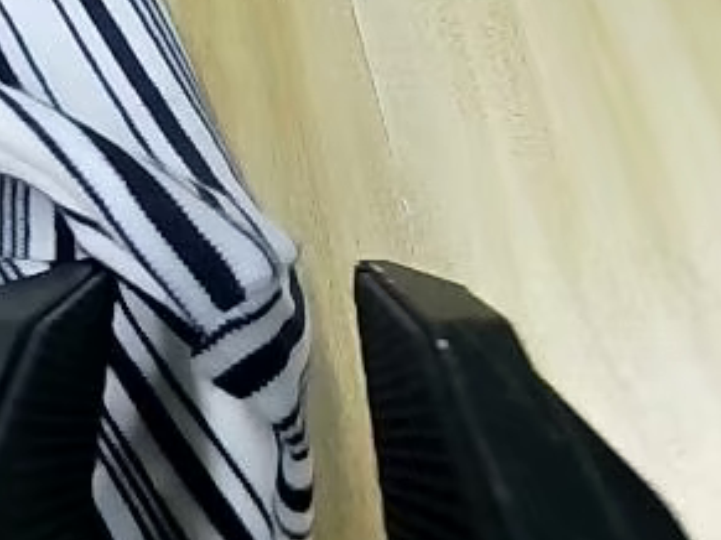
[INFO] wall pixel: not visible
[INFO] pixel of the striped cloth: (179, 261)
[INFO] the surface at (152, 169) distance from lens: 11.0 centimetres
